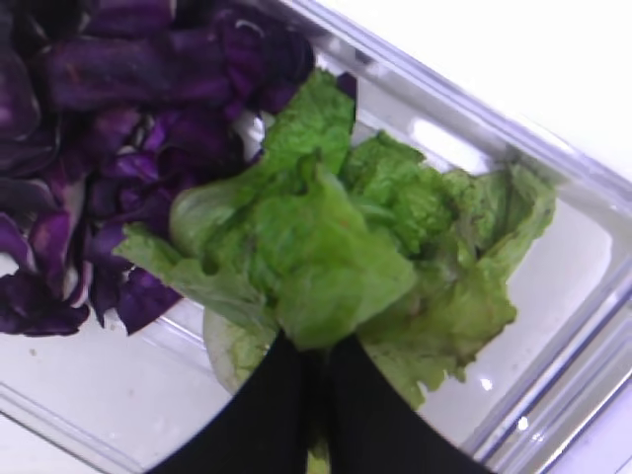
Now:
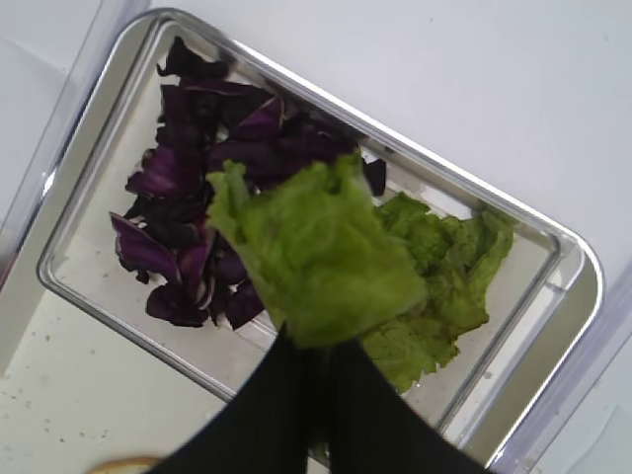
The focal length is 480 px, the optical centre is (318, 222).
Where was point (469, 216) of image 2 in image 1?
[485, 169]
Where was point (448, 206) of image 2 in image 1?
[455, 153]
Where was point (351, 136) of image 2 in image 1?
[299, 32]
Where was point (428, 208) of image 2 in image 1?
[421, 157]
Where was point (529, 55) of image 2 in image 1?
out of view
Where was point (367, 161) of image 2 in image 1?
[328, 77]
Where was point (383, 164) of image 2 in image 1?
[353, 82]
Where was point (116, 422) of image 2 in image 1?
out of view
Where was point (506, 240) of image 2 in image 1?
[546, 212]
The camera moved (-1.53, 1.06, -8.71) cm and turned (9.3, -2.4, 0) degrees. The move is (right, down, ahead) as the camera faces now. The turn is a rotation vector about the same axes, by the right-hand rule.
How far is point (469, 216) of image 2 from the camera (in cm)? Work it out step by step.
Match in image 1: (485, 169)
Lens distortion: small
With the camera's turn undone = (485, 169) rotated by (-9.3, 2.4, 0) degrees = (507, 247)
Disparity in x = 507 - 469 = 38 px
Pixels from centre = 507 - 318 = 189 px
Depth = (focal length * move right - pixels from centre * move ahead) / disparity = (480 * (-1.53) - 189 * (-8.71)) / 38 = (-734.4 - (-1646.19)) / 38 = 911.79 / 38 = 24.0 cm
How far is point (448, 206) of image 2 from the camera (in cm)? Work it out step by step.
Match in image 1: (455, 153)
Lens distortion: small
With the camera's turn undone = (455, 153) rotated by (-9.3, 2.4, 0) degrees = (476, 231)
Disparity in x = 476 - 448 = 28 px
Pixels from centre = 476 - 318 = 158 px
Depth = (focal length * move right - pixels from centre * move ahead) / disparity = (480 * (-1.53) - 158 * (-8.71)) / 28 = (-734.4 - (-1376.18)) / 28 = 641.78 / 28 = 22.9 cm
